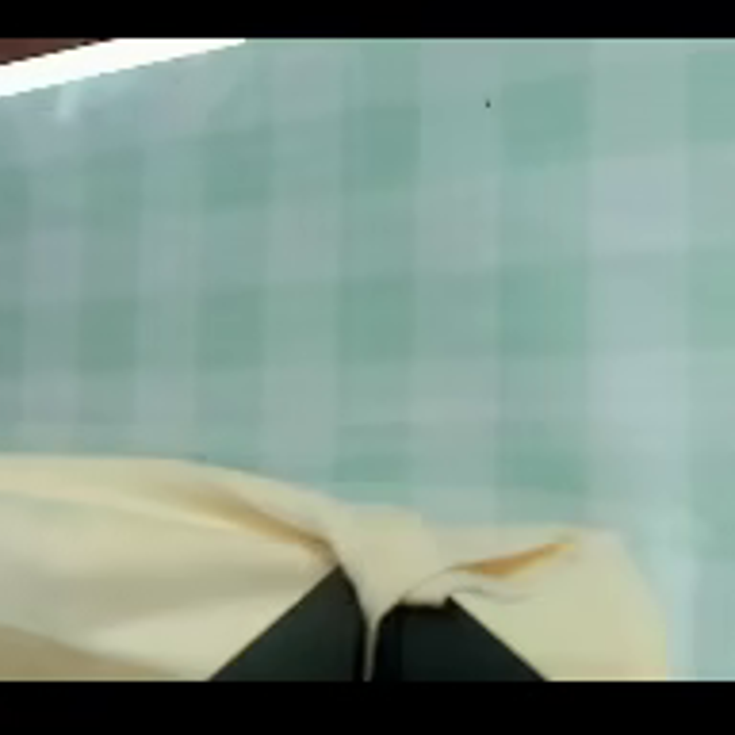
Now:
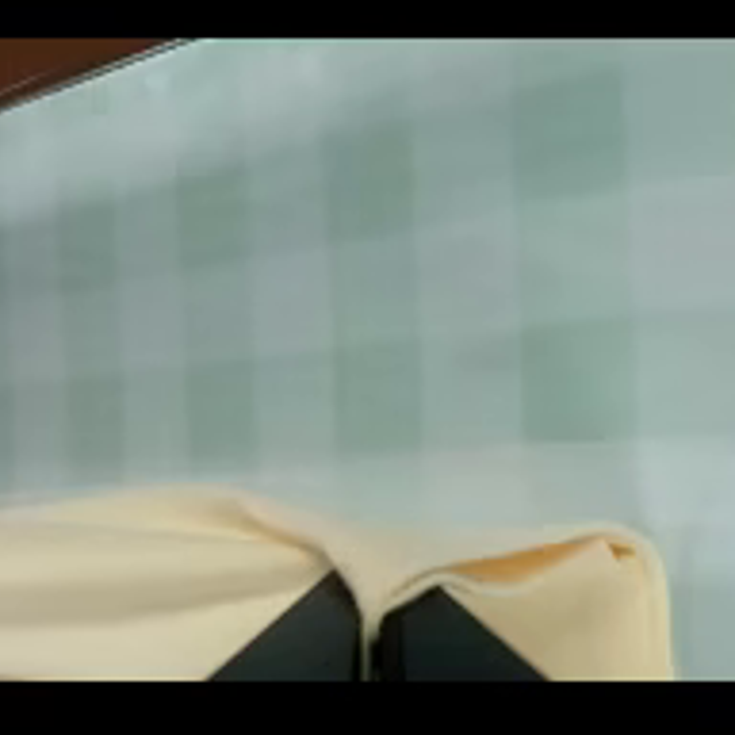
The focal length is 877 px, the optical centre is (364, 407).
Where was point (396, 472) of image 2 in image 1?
[379, 393]
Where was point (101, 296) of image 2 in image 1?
[115, 231]
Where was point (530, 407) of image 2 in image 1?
[501, 342]
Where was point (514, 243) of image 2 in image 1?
[499, 209]
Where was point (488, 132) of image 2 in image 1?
[485, 119]
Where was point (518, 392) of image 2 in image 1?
[492, 329]
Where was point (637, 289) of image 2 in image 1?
[596, 251]
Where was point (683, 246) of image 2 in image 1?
[635, 221]
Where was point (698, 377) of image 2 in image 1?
[639, 322]
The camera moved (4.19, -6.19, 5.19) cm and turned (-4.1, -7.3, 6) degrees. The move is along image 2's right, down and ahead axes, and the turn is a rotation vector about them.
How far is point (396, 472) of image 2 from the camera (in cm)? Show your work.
In image 1: (379, 393)
Lens distortion: small
Corrected for the turn = (379, 393) rotated by (4.1, 7.3, -6) degrees = (487, 322)
Parallax in y = 322 − 472 = -150 px
Pixels from centre = 322 − 407 = -85 px
Depth = (focal length × move down − pixels from centre × move ahead) ÷ parallax = (877 × (-6.19) − (-85) × 5.19) ÷ (-150) = (-5428.63 − (-441.15)) ÷ (-150) = -4987.48 ÷ (-150) = 33.2 cm
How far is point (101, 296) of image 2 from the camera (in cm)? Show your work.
In image 1: (115, 231)
Lens distortion: small
Corrected for the turn = (115, 231) rotated by (4.1, 7.3, -6) degrees = (209, 192)
Parallax in x = 209 − 101 = 108 px
Pixels from centre = 209 − 364 = -155 px
Depth = (focal length × move right − pixels from centre × move ahead) ÷ parallax = (877 × 4.19 − (-155) × 5.19) ÷ 108 = (3674.63 − (-804.45)) ÷ 108 = 4479.08 ÷ 108 = 41.5 cm
